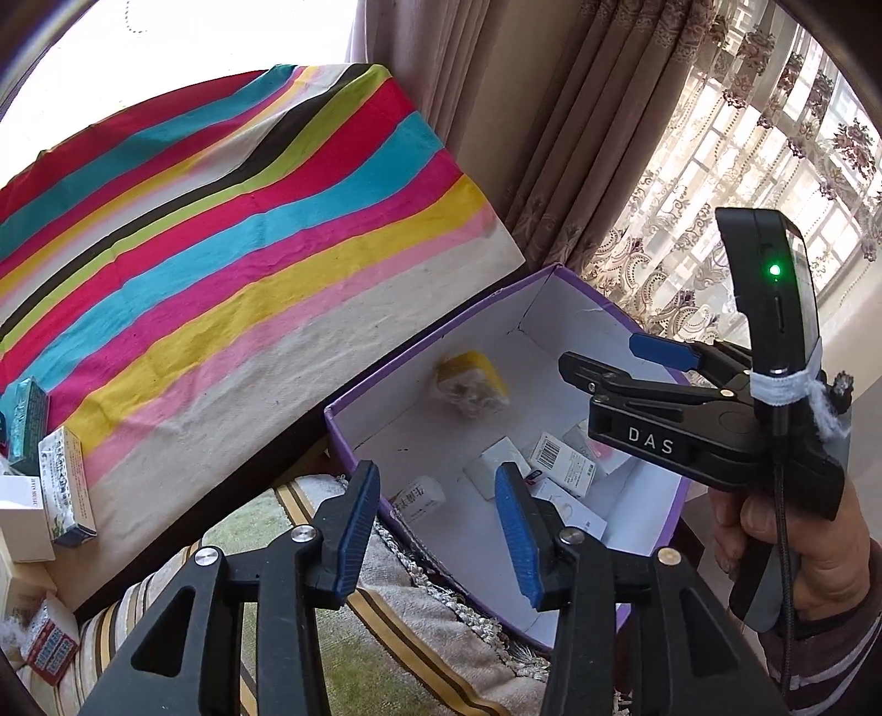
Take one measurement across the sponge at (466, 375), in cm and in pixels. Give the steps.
True size ≈ 6.2 cm
Edges: (458, 354), (481, 415)
Size in the image = √((481 - 458)² + (415 - 354)²) = 65 px
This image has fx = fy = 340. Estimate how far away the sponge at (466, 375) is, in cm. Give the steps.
Depth = focal length × true size / size in the image = 340 × 6.2 / 65 = 32.4 cm
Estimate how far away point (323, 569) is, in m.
0.068
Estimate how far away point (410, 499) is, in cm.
27.5
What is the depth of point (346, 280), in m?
0.269
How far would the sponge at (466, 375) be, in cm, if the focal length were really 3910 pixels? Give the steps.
Depth = focal length × true size / size in the image = 3910 × 6.2 / 65 = 373.0 cm
